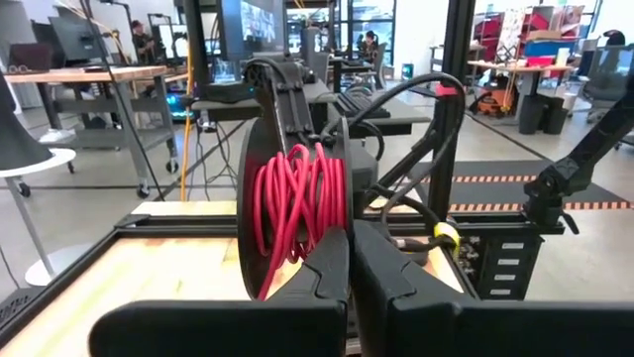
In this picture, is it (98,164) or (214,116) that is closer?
(214,116)

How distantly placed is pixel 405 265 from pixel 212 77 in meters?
1.138

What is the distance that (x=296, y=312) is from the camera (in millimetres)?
34

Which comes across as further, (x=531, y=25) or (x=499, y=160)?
(x=531, y=25)

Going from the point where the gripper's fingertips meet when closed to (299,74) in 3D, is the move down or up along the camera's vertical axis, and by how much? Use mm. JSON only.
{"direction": "up", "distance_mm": 165}

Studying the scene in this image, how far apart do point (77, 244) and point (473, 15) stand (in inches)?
98.36

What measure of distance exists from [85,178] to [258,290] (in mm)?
3819

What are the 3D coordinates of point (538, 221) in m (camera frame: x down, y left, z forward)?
(0.089, -0.488, 0.710)

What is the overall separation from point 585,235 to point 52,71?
13.330ft

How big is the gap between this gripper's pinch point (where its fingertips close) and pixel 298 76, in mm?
366

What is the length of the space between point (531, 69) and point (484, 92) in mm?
958

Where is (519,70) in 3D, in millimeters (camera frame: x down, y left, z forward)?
(-1342, -2427, 3858)

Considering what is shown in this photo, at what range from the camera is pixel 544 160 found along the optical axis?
3.124 meters

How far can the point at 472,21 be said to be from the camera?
56.0cm

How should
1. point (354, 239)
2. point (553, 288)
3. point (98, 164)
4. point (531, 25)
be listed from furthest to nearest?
point (531, 25) → point (98, 164) → point (553, 288) → point (354, 239)

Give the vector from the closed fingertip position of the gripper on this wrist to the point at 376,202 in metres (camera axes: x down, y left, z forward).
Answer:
(0.038, -0.145, 0.759)

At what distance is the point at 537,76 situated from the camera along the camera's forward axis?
12.689 ft

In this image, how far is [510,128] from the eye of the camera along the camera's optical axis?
4151 mm

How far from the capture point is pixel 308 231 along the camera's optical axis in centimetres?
12.0

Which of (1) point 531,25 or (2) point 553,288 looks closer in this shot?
(2) point 553,288

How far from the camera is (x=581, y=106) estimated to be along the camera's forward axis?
15.833 ft

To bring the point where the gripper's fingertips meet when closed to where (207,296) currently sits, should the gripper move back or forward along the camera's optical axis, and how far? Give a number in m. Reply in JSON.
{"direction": "forward", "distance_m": 0.468}

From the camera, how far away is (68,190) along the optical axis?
287.0cm

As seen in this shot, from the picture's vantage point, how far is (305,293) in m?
0.060

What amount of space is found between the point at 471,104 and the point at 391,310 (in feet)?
18.561

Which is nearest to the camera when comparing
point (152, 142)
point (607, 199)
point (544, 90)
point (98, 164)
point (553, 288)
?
point (553, 288)

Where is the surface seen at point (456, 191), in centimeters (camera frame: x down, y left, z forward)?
(8.1, -108.3, 253.8)
